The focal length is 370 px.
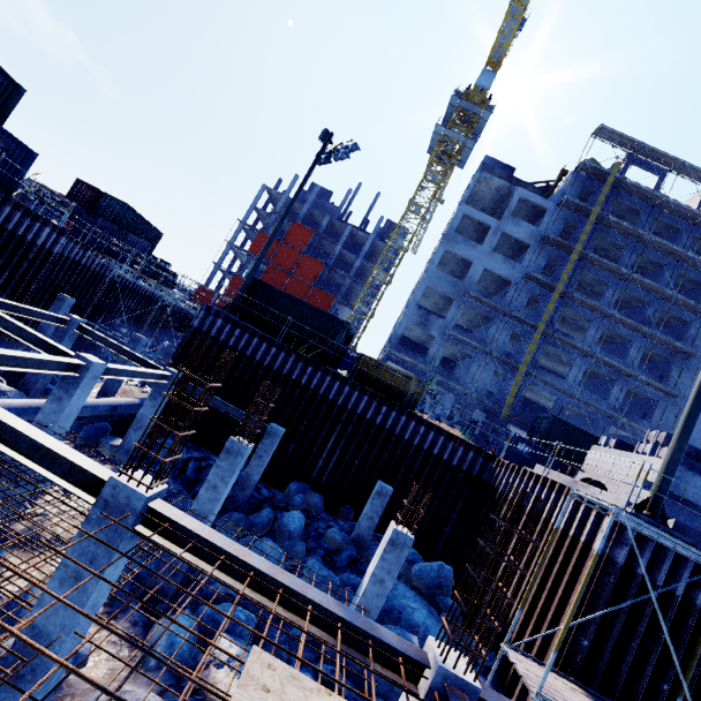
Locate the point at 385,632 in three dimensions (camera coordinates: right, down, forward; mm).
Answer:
(481, 3894, 5087)

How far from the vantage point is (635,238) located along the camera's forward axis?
34.4 metres

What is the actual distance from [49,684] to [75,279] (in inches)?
1058

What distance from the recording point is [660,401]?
33073 mm

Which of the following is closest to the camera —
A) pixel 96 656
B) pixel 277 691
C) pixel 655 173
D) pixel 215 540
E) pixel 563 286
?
pixel 277 691

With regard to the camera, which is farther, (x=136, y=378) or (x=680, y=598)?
(x=136, y=378)

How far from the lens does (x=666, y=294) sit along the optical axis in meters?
33.2

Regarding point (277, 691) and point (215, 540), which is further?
point (215, 540)

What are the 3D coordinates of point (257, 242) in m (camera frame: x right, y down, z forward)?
(-14.71, -17.00, 58.12)

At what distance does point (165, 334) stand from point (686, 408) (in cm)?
3946

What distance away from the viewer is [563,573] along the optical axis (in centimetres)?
1014

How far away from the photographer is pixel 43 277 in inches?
899

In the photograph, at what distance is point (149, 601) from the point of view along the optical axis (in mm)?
9416

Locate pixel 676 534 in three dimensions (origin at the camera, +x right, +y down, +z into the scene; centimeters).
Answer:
(828, 468, 949)

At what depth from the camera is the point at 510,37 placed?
46.0m

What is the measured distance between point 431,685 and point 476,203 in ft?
141

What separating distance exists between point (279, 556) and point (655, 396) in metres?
36.3

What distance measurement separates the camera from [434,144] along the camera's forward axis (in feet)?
166

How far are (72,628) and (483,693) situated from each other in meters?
5.49

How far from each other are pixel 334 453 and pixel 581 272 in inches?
1129

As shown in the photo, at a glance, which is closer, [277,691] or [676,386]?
[277,691]

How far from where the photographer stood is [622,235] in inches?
1378

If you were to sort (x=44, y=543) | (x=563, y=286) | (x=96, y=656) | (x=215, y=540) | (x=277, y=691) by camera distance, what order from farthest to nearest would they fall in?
1. (x=563, y=286)
2. (x=96, y=656)
3. (x=215, y=540)
4. (x=44, y=543)
5. (x=277, y=691)
